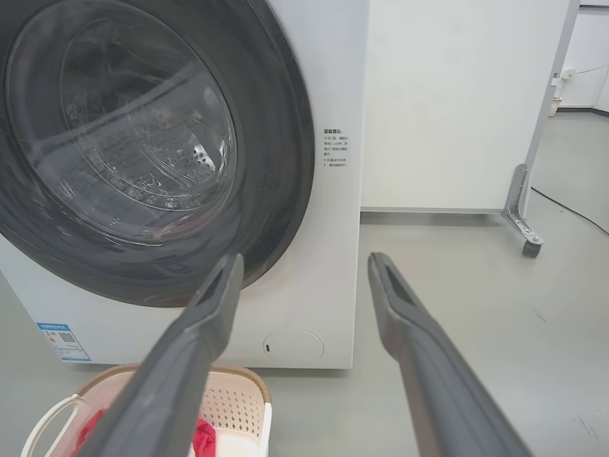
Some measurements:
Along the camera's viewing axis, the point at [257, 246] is 43 centimetres out.
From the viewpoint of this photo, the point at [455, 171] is 97 centimetres away.
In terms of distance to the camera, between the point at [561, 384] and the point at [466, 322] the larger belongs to the point at [466, 322].
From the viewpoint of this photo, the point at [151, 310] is 53 centimetres away.
